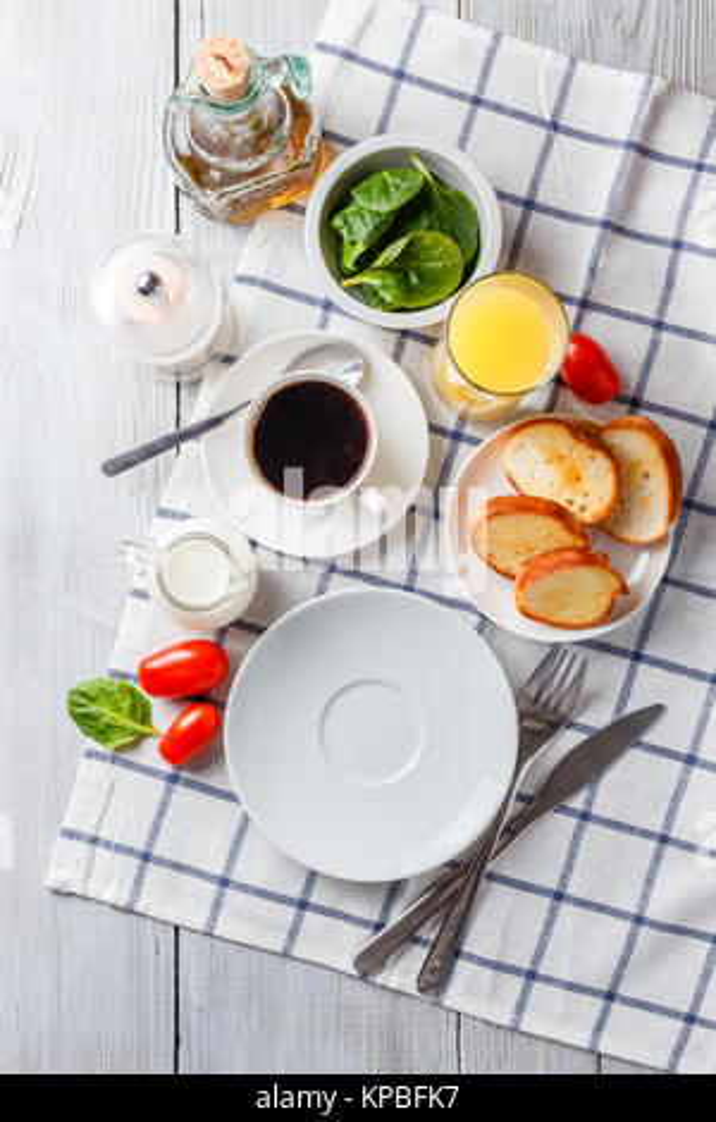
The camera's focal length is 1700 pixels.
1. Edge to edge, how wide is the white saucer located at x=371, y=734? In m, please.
0.157
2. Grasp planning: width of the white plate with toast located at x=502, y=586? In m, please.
0.121
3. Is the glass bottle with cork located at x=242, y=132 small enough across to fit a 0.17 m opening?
yep
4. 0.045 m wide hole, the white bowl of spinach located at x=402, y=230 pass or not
nope
